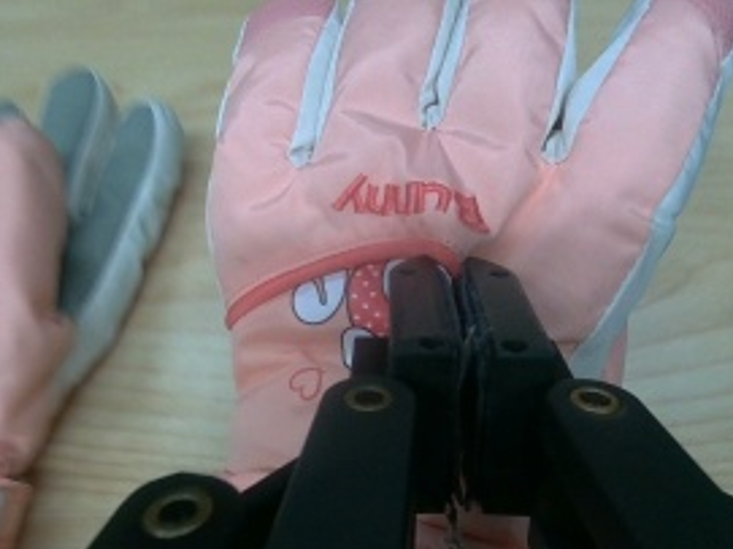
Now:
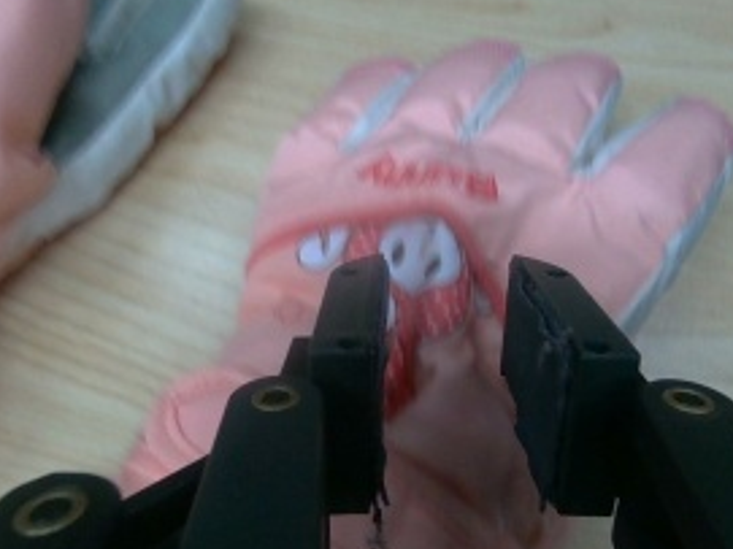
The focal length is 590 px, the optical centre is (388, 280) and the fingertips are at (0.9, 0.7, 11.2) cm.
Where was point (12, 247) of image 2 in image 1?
[55, 399]
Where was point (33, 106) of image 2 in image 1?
[48, 276]
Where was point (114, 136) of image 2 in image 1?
[113, 279]
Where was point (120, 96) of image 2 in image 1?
[109, 245]
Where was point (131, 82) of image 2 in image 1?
[115, 231]
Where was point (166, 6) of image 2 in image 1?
[123, 159]
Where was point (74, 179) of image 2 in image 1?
[89, 326]
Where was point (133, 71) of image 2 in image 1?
[114, 221]
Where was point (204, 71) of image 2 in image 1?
[168, 203]
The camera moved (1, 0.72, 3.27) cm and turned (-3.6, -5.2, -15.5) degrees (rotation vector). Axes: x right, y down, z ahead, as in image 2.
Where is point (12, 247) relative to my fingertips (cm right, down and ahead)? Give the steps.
In image 1: (55, 399)
Lens distortion: small
Corrected for the turn = (55, 399) rotated by (3.6, 5.2, 15.5) degrees = (110, 276)
Disparity in x = 110 - 12 = 98 px
Pixels from centre = 110 - 388 = -278 px
Depth = (focal length * move right - pixels from centre * move ahead) / disparity = (590 * 1 - (-278) * 3.27) / 98 = (590 - (-909.06)) / 98 = 1499.06 / 98 = 15.3 cm
Right of the camera: about -9.9 cm
Down from the camera: about -0.9 cm
Offset = (right, down, depth) - fingertips = (-9.9, -0.9, 15.3) - (0.9, 0.7, 11.2) = (-10.8, -1.6, 4.1) cm
Would closing now pinch that exact spot? no
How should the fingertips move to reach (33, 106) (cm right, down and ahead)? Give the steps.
In image 1: (48, 276)
Lens distortion: small
Corrected for the turn = (48, 276) rotated by (3.6, 5.2, 15.5) degrees = (131, 160)
Disparity in x = 131 - 33 = 98 px
Pixels from centre = 131 - 388 = -257 px
Depth = (focal length * move right - pixels from centre * move ahead) / disparity = (590 * 1 - (-257) * 3.27) / 98 = (590 - (-840.39)) / 98 = 1430.39 / 98 = 14.6 cm
Right of the camera = (x - centre x) * depth / focal length = (33 - 388) * 14.6 / 590 = -8.8 cm
Down from the camera = (y - centre y) * depth / focal length = (106 - 280) * 14.6 / 590 = -4.3 cm
Offset = (right, down, depth) - fingertips = (-8.8, -4.3, 14.6) - (0.9, 0.7, 11.2) = (-9.7, -5.0, 3.4) cm
Would closing now pinch that exact spot? no
